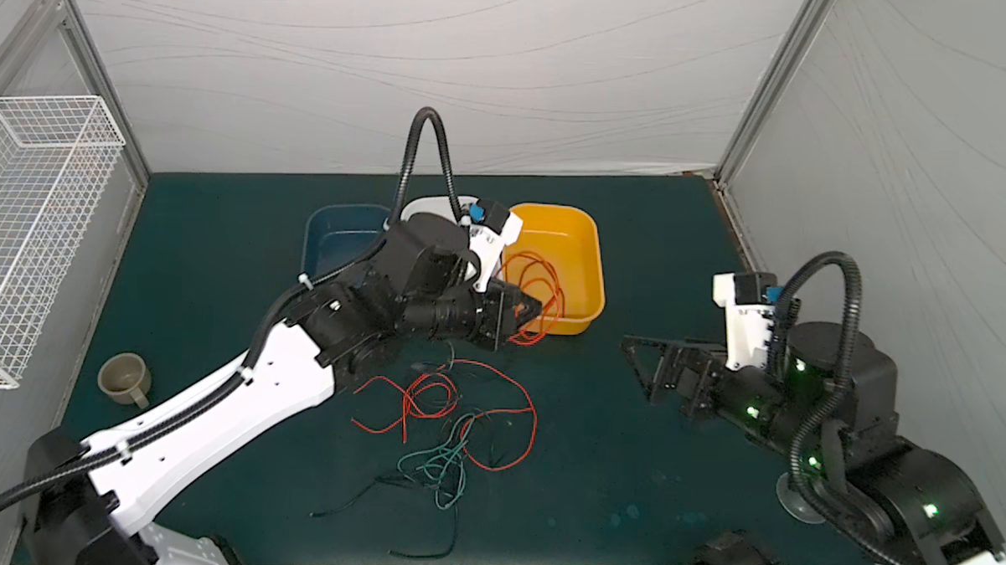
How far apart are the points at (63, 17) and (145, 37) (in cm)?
11.9
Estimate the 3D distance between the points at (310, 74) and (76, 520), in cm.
83.0
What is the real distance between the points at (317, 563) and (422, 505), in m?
0.160
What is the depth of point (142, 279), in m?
1.078
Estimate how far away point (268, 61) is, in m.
1.060
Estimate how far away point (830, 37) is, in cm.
97.9
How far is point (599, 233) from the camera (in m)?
1.065
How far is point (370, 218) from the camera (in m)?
1.096
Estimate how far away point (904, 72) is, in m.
0.846
